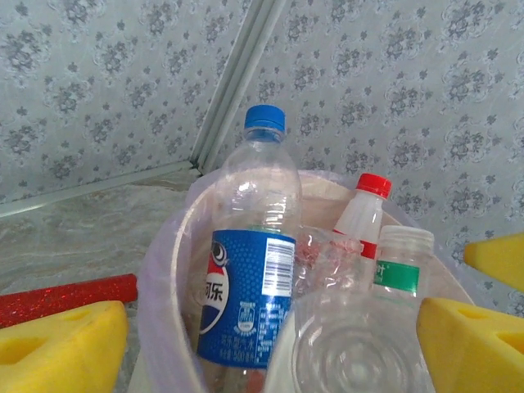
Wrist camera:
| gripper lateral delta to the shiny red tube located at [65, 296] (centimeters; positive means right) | -24.4 |
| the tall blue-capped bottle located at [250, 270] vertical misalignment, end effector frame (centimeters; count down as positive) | 4.9 |
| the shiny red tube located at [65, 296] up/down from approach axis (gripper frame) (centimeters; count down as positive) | 20.0 |
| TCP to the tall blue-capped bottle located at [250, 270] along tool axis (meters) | 0.083 |
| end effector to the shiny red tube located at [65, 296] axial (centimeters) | 22.1 |
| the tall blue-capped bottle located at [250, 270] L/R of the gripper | left |
